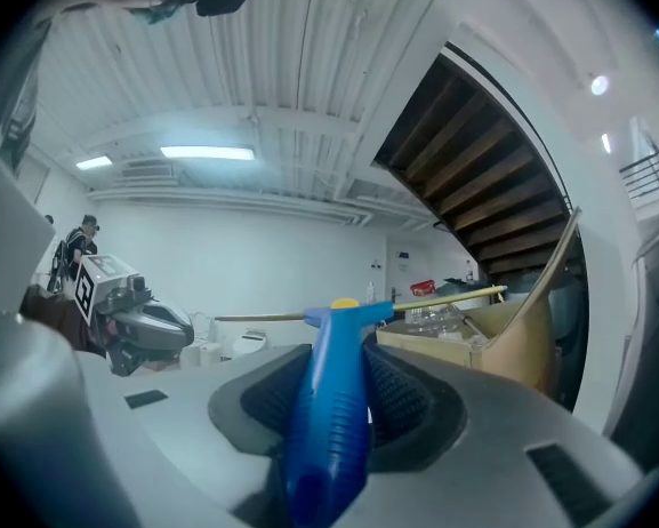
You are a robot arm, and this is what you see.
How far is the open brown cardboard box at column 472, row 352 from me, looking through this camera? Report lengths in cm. 25.1 centimetres
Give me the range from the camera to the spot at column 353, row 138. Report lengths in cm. 145.5 centimetres
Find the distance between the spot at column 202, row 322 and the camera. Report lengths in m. 2.138 metres
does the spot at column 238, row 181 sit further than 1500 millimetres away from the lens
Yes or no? Yes
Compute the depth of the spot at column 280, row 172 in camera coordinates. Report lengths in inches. 91.2 inches
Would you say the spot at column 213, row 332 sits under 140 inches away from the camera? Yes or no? Yes
